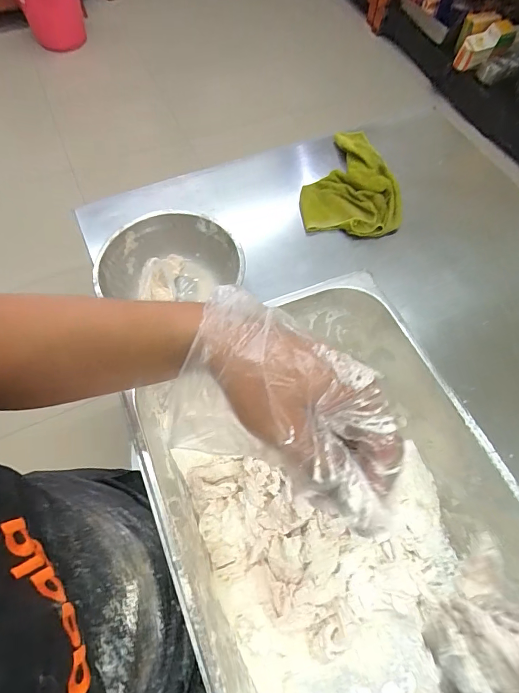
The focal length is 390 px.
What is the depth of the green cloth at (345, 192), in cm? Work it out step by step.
Opposite edges: (353, 131), (353, 237)
Actual span ≈ 19.7 cm
Span in the image = 237 - 131 = 106 px
Depth = focal length × actual span / span in the image = 390 × 19.7 / 106 = 72.5 cm
